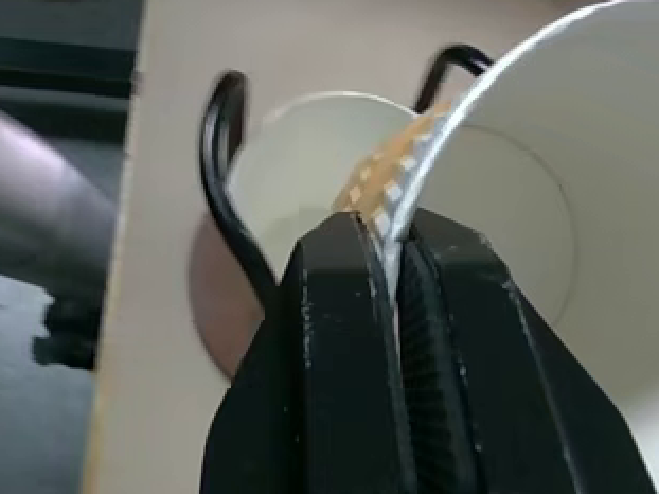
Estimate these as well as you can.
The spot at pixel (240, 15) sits 360 millimetres from the camera.
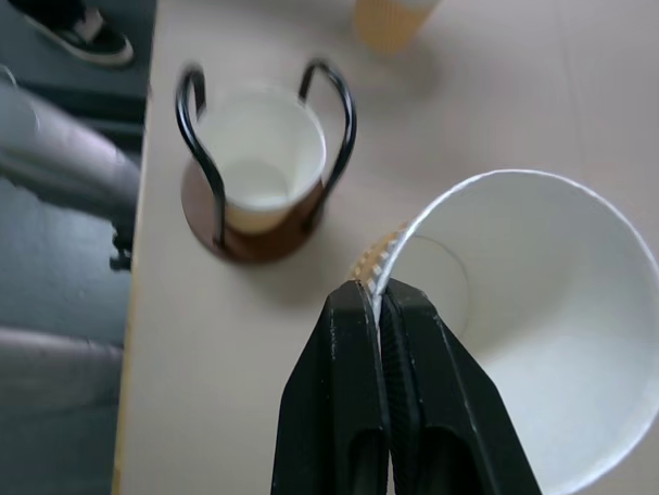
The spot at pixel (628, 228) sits 99 millimetres from the camera.
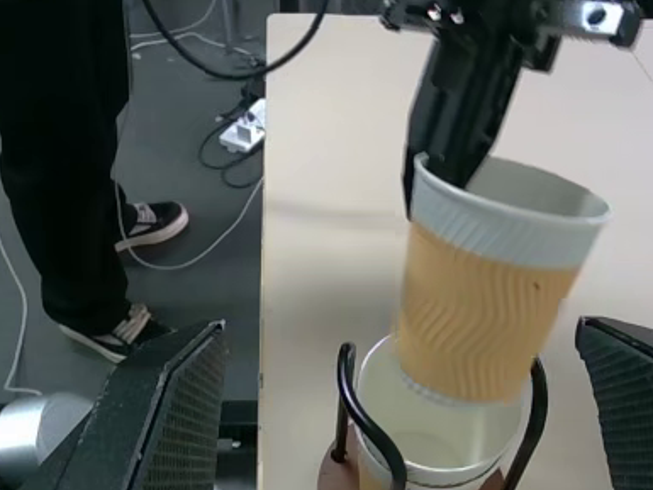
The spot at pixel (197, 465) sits 83 millimetres from the camera.
